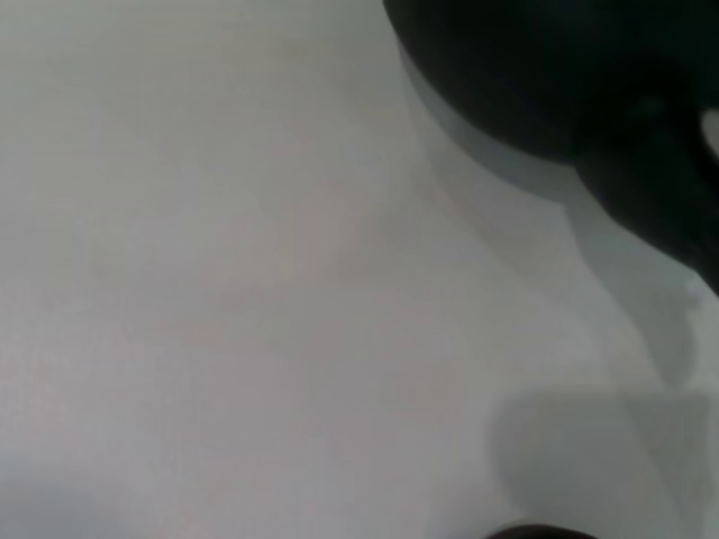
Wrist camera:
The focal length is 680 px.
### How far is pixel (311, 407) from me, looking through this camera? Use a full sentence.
Relative to the camera, pixel (311, 407) sits at a depth of 192 millimeters.

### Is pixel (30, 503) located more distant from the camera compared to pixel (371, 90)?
no

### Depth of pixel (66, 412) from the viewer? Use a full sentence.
The camera sees pixel (66, 412) at a depth of 184 millimeters.

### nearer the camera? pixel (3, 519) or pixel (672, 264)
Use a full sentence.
Of pixel (672, 264) and pixel (3, 519), the one nearer the lens is pixel (3, 519).

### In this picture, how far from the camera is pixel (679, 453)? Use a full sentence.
From the viewpoint of this photo, pixel (679, 453) is 203 millimeters away.

